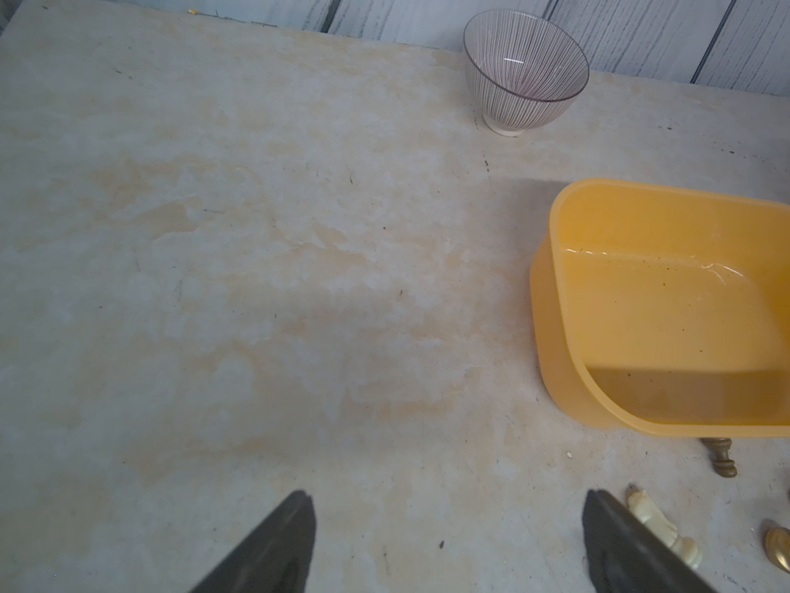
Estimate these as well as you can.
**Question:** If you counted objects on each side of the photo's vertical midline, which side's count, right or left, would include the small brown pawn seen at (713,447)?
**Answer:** right

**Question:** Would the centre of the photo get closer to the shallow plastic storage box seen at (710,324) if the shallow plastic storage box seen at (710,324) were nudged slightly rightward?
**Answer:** no

